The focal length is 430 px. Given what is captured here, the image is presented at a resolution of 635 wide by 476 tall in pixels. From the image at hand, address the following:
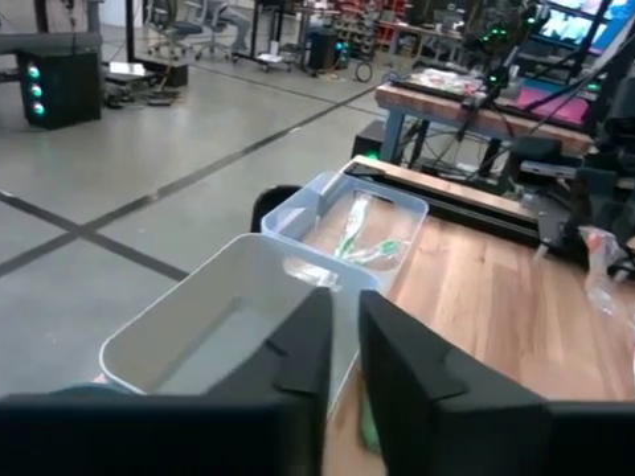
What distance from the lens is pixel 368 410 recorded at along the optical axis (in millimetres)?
332

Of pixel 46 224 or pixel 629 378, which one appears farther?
pixel 46 224

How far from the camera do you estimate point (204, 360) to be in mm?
352

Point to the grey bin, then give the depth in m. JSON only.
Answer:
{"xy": [218, 324], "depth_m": 0.384}

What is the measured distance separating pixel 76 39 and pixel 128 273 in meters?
2.413

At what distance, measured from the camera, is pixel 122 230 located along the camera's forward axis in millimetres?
2072

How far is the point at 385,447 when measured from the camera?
0.275 feet

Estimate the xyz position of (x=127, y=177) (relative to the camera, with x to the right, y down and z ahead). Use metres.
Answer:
(-1.156, -0.366, 2.575)

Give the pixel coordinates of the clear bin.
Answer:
(361, 228)

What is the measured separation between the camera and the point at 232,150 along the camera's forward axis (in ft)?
10.718

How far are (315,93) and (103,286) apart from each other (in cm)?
425.3

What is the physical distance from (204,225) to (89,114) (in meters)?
1.801

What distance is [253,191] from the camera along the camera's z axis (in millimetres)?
2724

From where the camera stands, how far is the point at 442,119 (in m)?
1.653

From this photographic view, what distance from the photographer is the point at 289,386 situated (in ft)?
0.199

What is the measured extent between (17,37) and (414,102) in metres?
2.868

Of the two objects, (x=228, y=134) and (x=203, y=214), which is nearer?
(x=203, y=214)

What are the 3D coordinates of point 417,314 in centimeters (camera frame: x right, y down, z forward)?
(10.8, 8.3, 46.7)

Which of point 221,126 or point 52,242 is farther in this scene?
point 221,126
